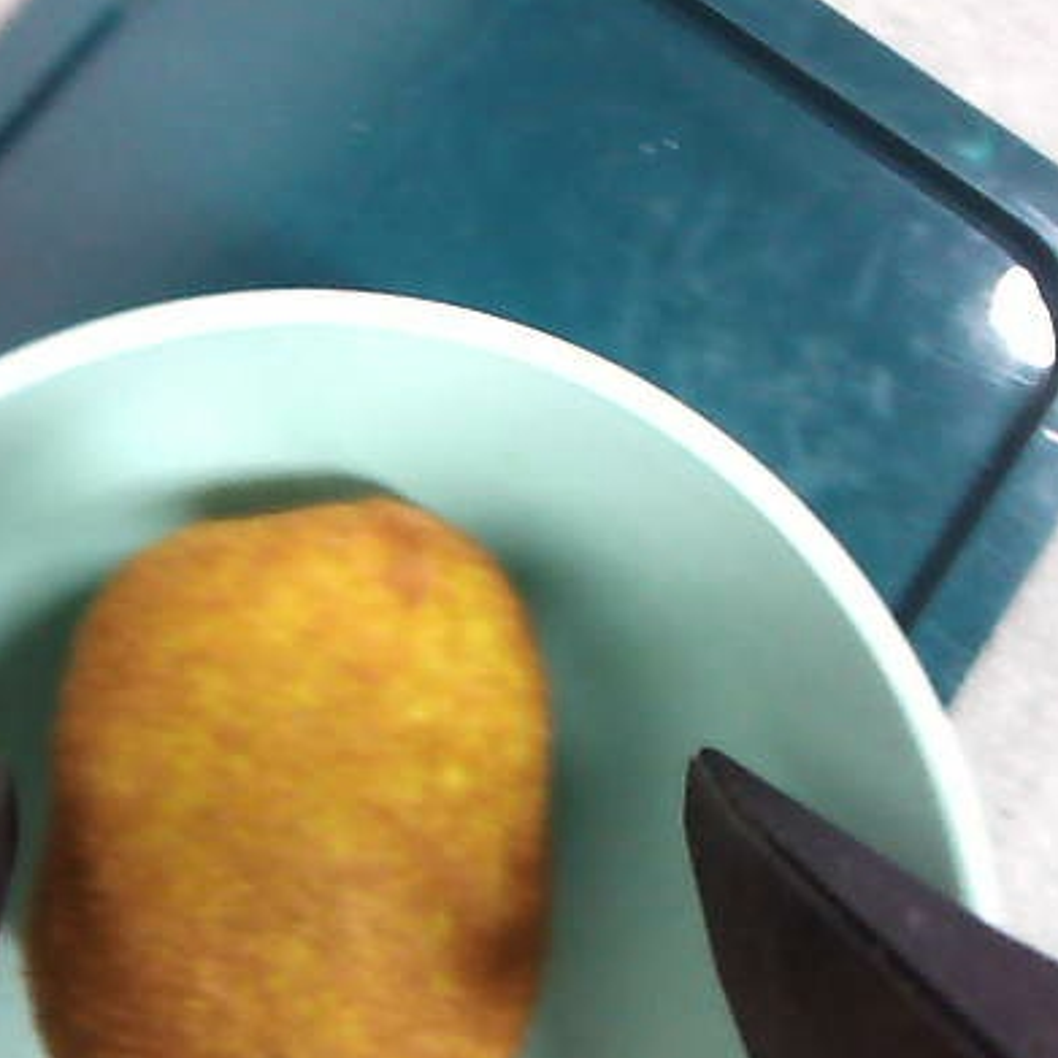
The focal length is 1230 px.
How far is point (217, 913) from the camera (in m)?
0.11
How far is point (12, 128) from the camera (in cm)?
17.6
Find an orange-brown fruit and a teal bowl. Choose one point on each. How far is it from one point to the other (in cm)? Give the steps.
Orange-brown fruit: pixel (296, 823), depth ≈ 11.5 cm
Teal bowl: pixel (742, 631), depth ≈ 12.1 cm
Gap in the image plane ≈ 4.7 cm
Depth gap = 12.1 − 11.5 = 0.6 cm
Distance = √(gap in the image plane² + depth gap²) = √(4.7² + 0.6²) = 4.7 cm
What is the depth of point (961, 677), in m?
0.17
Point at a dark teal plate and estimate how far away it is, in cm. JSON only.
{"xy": [553, 147], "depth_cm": 18.2}
